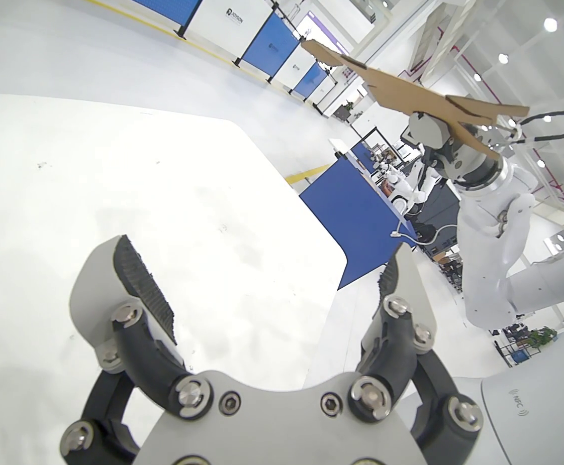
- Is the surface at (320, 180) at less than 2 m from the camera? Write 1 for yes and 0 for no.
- 1
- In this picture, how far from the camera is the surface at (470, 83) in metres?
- Approx. 6.1 m
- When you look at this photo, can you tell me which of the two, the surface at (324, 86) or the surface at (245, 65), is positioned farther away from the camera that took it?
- The surface at (324, 86)
